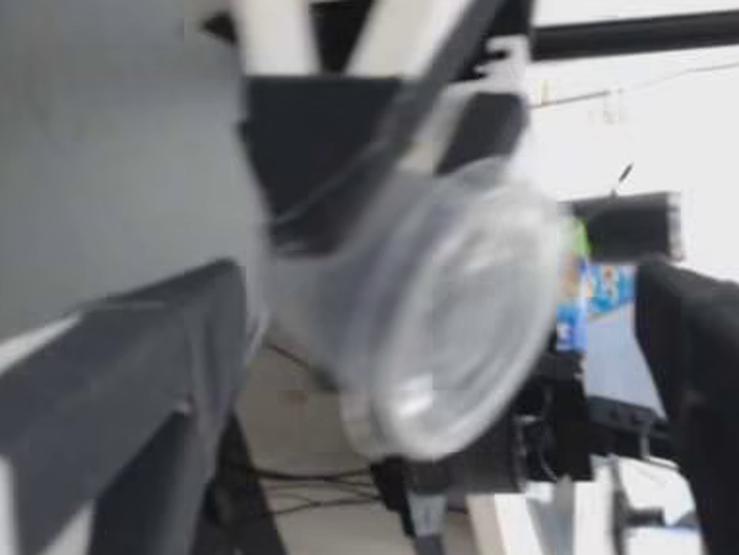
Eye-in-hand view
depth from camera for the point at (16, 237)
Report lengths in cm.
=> 39.8 centimeters.
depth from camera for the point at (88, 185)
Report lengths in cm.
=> 44.3 centimeters.
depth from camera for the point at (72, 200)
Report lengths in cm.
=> 43.2 centimeters.
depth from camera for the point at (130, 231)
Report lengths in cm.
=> 47.2 centimeters.
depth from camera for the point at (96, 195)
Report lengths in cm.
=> 44.7 centimeters.
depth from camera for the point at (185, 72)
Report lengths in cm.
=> 52.5 centimeters.
